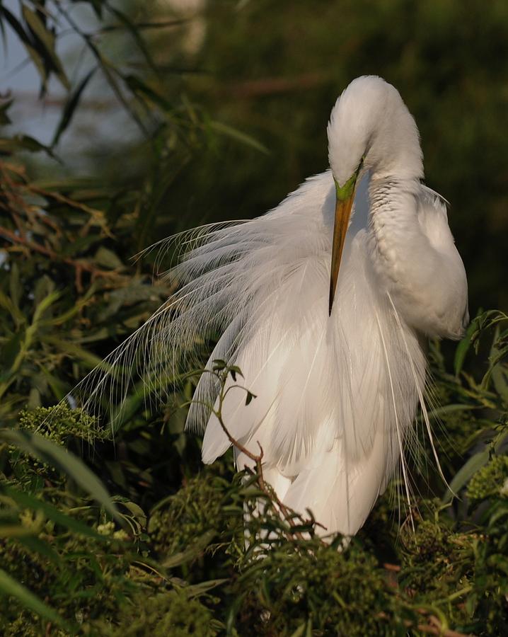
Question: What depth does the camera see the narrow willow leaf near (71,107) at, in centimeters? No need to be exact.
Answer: Approximately 121cm.

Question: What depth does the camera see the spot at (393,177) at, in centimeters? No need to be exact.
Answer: Approximately 97cm.

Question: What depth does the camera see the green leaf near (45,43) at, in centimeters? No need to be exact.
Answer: Approximately 118cm.

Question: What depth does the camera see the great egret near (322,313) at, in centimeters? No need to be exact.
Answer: Approximately 99cm.

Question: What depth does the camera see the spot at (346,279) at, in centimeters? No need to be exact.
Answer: Approximately 101cm.

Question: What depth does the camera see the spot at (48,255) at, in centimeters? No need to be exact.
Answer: Approximately 112cm.

